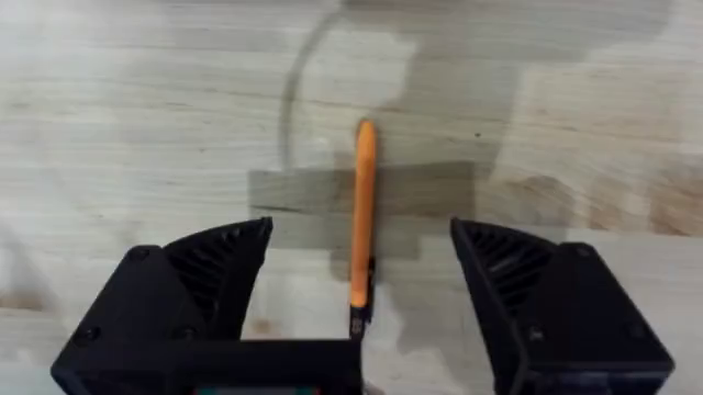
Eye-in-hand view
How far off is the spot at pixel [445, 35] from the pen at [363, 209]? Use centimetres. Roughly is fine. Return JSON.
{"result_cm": 10}
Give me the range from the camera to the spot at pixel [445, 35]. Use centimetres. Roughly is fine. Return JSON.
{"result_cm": 21}
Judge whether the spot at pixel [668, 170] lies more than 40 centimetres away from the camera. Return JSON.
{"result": false}
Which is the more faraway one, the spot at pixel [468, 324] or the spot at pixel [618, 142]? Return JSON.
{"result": "spot at pixel [468, 324]"}
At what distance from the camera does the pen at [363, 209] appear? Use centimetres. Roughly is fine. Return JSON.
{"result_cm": 23}
